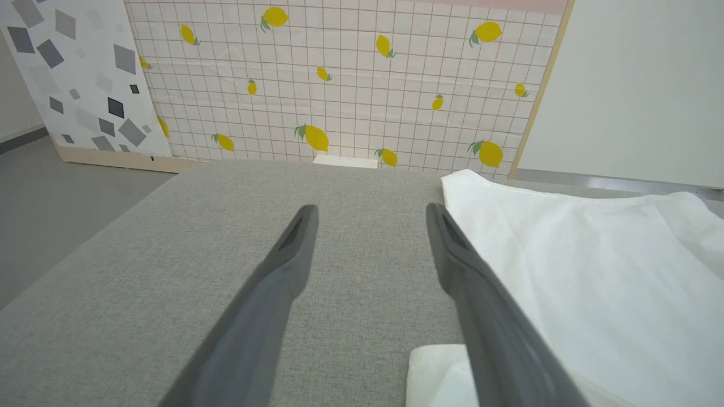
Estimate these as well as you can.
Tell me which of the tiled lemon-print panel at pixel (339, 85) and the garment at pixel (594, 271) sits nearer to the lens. The garment
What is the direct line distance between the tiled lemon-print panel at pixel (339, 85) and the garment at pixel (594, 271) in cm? 78.6 cm
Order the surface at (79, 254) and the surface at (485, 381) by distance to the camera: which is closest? The surface at (485, 381)
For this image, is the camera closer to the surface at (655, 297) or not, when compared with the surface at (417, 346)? No
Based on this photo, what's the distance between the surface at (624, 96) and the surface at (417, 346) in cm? 123.8 cm
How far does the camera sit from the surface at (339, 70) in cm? 83.8 cm
